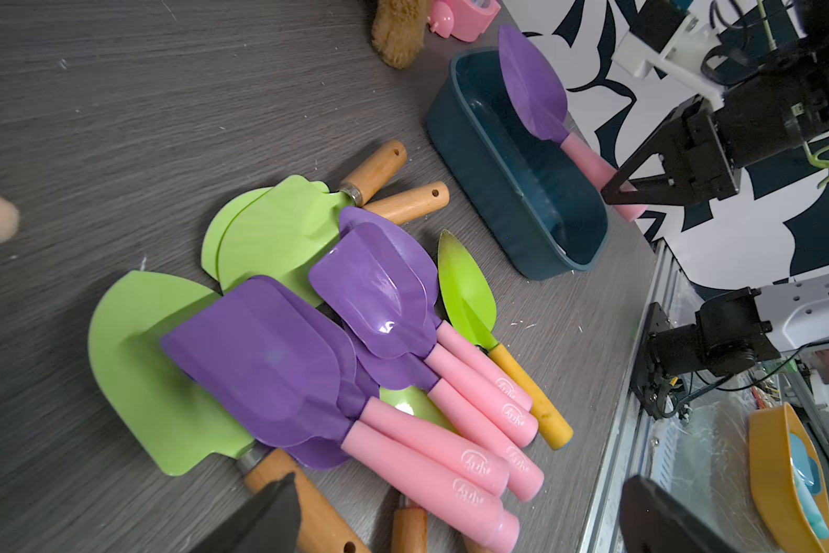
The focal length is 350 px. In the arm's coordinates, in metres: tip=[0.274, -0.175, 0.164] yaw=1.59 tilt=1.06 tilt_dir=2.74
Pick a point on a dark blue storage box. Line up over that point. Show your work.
Dark blue storage box: pixel (487, 162)
Where the gripper would land: (314, 494)
Error right in the picture ≈ 0.108 m
Error up in the picture ≈ 0.258 m
Picture right, in the arm's axes = (cos(yaw), sin(yaw)) = (cos(1.59), sin(1.59)) = (-0.019, 1.000)
Picture up, in the arm's axes = (-sin(yaw), cos(yaw)) = (-1.000, -0.019)
Move = error right × picture right + error up × picture up = 0.108 × (-0.019, 1.000) + 0.258 × (-1.000, -0.019) = (-0.260, 0.103) m
Goal = tip + move = (0.274, -0.175) + (-0.260, 0.103) = (0.014, -0.072) m
Length of the move = √((-0.260)² + 0.103²) = 0.280 m
Lined up already (within 0.02 m)? 0.280 ≥ 0.02, so no
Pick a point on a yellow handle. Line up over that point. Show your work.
Yellow handle: pixel (557, 433)
Where the gripper would land: (314, 494)
Error right in the picture ≈ 0.198 m
Error up in the picture ≈ 0.040 m
Picture right, in the arm's axes = (cos(yaw), sin(yaw)) = (cos(1.59), sin(1.59)) = (-0.019, 1.000)
Picture up, in the arm's axes = (-sin(yaw), cos(yaw)) = (-1.000, -0.019)
Move = error right × picture right + error up × picture up = 0.198 × (-0.019, 1.000) + 0.040 × (-1.000, -0.019) = (-0.044, 0.197) m
Goal = tip + move = (0.274, -0.175) + (-0.044, 0.197) = (0.230, 0.022) m
Length of the move = √((-0.044)² + 0.197²) = 0.202 m
Lined up already (within 0.02 m)? 0.202 ≥ 0.02, so no
